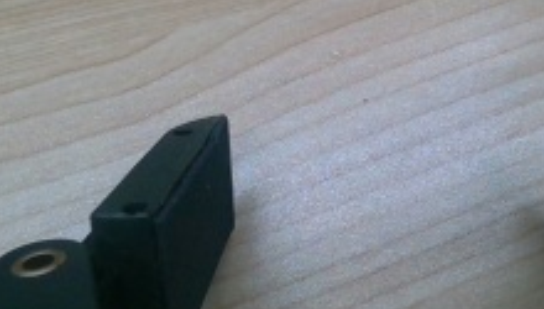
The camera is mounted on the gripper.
Q1. When you look at this photo, can you tell me which of the two, pixel column 312, row 201 or pixel column 204, row 265, is positioned farther away from the camera that took it? Format: JSON
A1. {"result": "pixel column 312, row 201"}

Q2. Work out which of pixel column 119, row 300 and pixel column 396, row 6 is closer to the camera. Format: JSON
A2. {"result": "pixel column 119, row 300"}

Q3. Depth to pixel column 255, row 77, please. [inches] Format: JSON
A3. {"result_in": 5.0}

Q4. Work out how far pixel column 396, row 6 is from pixel column 255, row 77. [inches] Format: JSON
A4. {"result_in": 1.6}

Q5. What's the camera depth reading for pixel column 320, row 206? [inches] Format: JSON
A5. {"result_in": 4.4}

Q6. Not the pixel distance, the real one: how far is pixel column 204, row 265 from pixel column 312, row 201? [inches] Format: JSON
A6. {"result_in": 1.4}

Q7. Please estimate how far pixel column 223, row 58 lies from pixel column 320, row 206. [inches] Format: JSON
A7. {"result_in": 1.7}

Q8. Depth to pixel column 223, row 58, please. [inches] Format: JSON
A8. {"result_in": 5.1}

